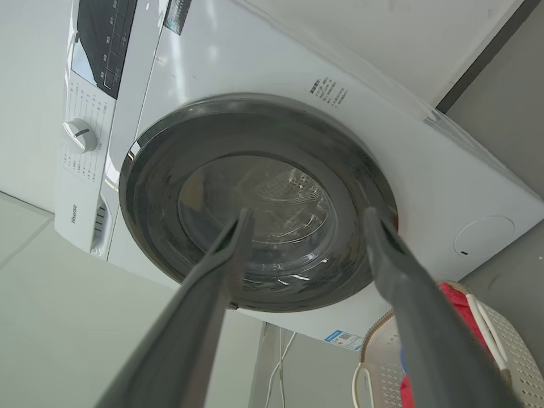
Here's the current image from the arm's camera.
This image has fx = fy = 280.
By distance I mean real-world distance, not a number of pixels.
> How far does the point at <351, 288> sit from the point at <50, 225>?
Roughly 60.4 in.
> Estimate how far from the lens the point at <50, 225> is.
The point at <50, 225> sits about 57.7 in away.
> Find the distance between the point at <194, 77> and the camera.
15.8 in or so.
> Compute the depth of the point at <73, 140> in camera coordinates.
It's 19.5 in away.
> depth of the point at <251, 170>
Close to 20.4 in.
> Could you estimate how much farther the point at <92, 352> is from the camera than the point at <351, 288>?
Roughly 23.4 in farther from the camera.
